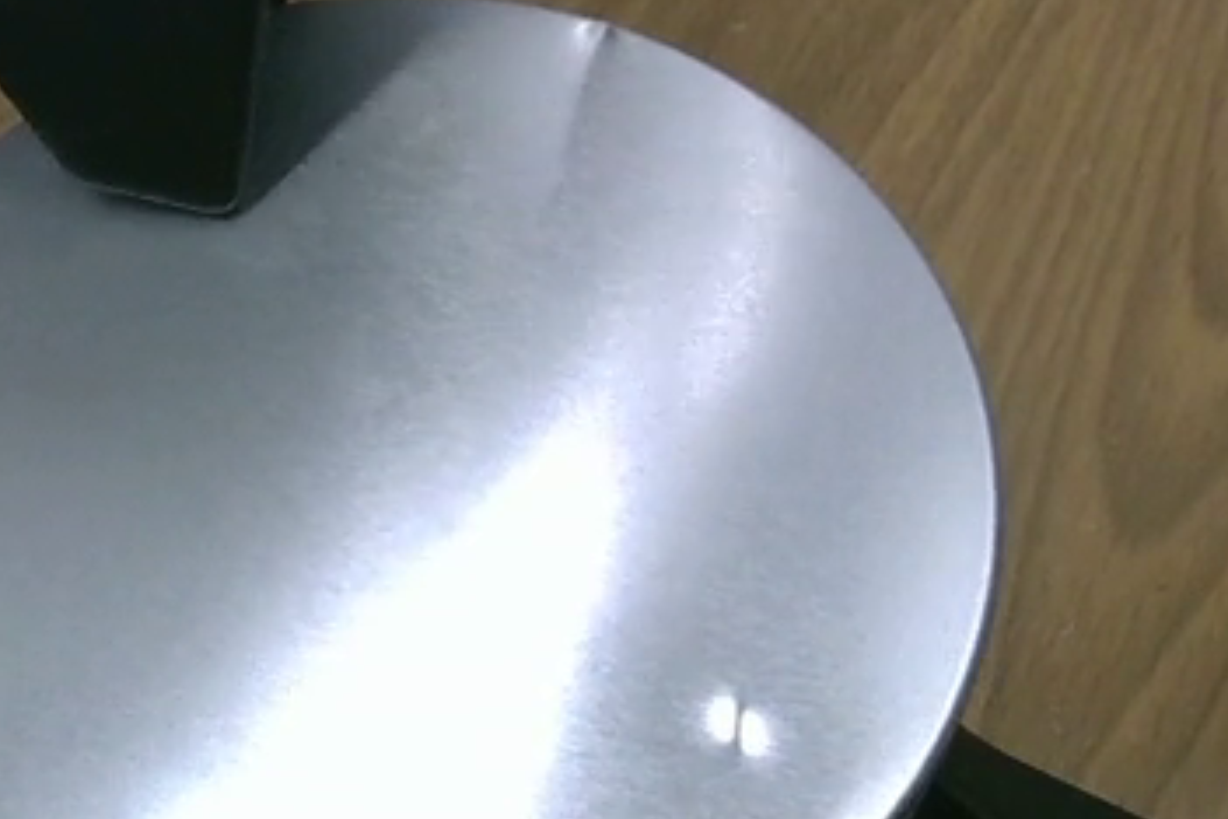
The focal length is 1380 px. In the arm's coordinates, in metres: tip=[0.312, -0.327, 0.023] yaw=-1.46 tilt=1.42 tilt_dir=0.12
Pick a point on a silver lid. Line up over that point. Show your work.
Silver lid: at (400, 610)
Spot straight below the gripper: (426, 679)
Error right in the image ≈ 0.005 m
Error up in the image ≈ -0.022 m (as if seen from straight overhead; perspective puts the point's pixel above the landing spot)
Image right, in the arm's axes = (cos(yaw), sin(yaw)) = (cos(-1.46), sin(-1.46)) = (0.111, -0.994)
Image up, in the arm's axes = (-sin(yaw), cos(yaw)) = (0.994, 0.111)
Move = error right * image right + error up * image up = 0.005 * (0.111, -0.994) + (-0.022) * (0.994, 0.111) = (-0.021, -0.007) m
Target = tip + move = (0.312, -0.327) + (-0.021, -0.007) = (0.291, -0.334) m
Distance to move = sqrt((-0.021)^2 + (-0.007)^2) = 0.022 m
Lined up to begin with (within 0.02 m)? 0.022 >= 0.02, so no
